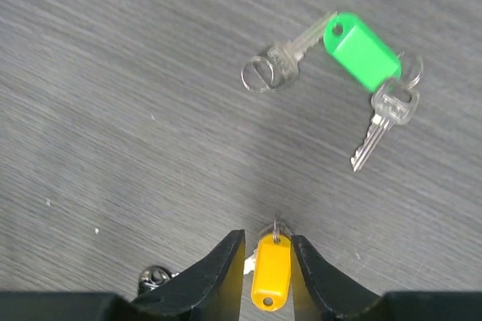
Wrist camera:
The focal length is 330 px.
<question>Is this statement false or true: the green-tagged key at pixel (350, 41) is not to the right of the yellow-tagged key at pixel (273, 258)?
1. false 2. true</question>
<answer>1.</answer>
<question>Cutting away the image from the top down, is the green-tagged key at pixel (350, 41) gone before the yellow-tagged key at pixel (273, 258)?
1. yes 2. no</question>
<answer>1.</answer>
<question>A person facing toward the camera: which side of the yellow-tagged key at pixel (273, 258) is the green-tagged key at pixel (350, 41) on for them, left or right?
1. left 2. right</question>
<answer>1.</answer>
